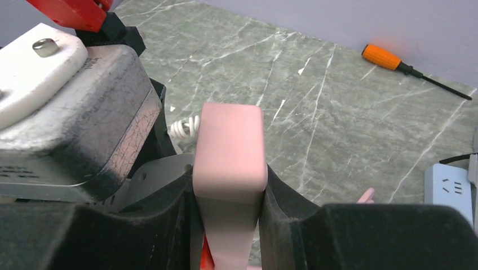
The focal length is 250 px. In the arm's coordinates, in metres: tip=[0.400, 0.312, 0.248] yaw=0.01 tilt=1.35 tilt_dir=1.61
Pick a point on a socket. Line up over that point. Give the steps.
Socket: pixel (449, 184)
Going straight down, the gripper lands at: (234, 164)
Error right in the image ~ 0.253 m
Error up in the image ~ 0.036 m (measured parallel to the ground, though from here the point appears below the landing spot)
Image right, in the arm's axes = (cos(yaw), sin(yaw)) = (cos(0.01), sin(0.01)) = (1.000, 0.010)
Image up, in the arm's axes = (-sin(yaw), cos(yaw)) = (-0.010, 1.000)
Move = error right * image right + error up * image up = 0.253 * (1.000, 0.010) + 0.036 * (-0.010, 1.000) = (0.253, 0.039) m
Goal = tip + move = (0.400, 0.312) + (0.253, 0.039) = (0.653, 0.351) m
Distance to move = sqrt(0.253**2 + 0.039**2) = 0.256 m
Lined up already (within 0.02 m)? 0.256 >= 0.02, so no
